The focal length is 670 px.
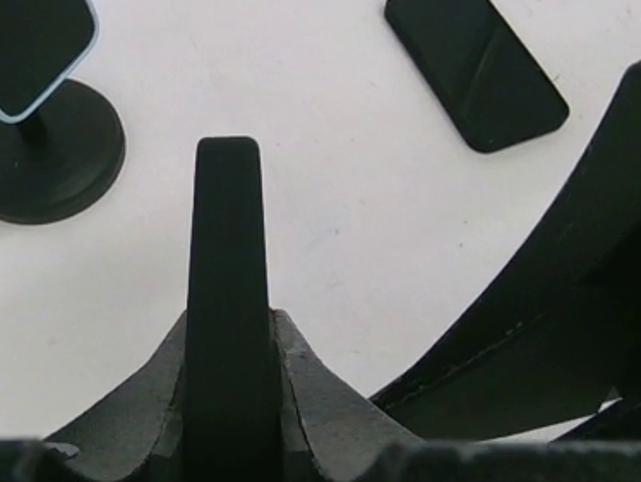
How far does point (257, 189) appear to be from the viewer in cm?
11.7

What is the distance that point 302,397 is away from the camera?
9.4 centimetres

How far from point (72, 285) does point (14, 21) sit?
16.8 cm

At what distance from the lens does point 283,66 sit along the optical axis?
19.27 inches

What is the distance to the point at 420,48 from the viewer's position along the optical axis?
0.497 metres

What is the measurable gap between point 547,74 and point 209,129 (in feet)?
0.811

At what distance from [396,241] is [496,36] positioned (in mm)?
186

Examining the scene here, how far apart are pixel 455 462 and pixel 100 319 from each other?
1.249 ft

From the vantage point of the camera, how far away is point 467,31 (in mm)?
508

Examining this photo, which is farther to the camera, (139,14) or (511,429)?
(139,14)

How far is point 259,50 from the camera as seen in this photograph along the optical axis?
1.623 ft

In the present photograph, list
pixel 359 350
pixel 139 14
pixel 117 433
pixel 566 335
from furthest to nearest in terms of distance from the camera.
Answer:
pixel 139 14 → pixel 359 350 → pixel 566 335 → pixel 117 433

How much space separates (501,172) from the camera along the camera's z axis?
461mm

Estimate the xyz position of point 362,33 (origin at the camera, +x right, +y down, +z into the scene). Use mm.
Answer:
(30, -155, 510)

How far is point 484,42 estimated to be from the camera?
1.654 ft

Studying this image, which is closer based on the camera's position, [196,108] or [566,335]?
[566,335]

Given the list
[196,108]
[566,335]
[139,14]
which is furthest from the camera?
[139,14]

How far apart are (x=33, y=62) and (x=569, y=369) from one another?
270 millimetres

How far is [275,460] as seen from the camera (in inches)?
3.49

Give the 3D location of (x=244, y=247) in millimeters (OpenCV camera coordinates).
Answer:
(-12, 1, 106)

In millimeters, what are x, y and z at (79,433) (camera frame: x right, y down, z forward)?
(-29, 23, 78)

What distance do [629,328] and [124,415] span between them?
9.9 centimetres

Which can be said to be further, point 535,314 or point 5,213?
point 5,213
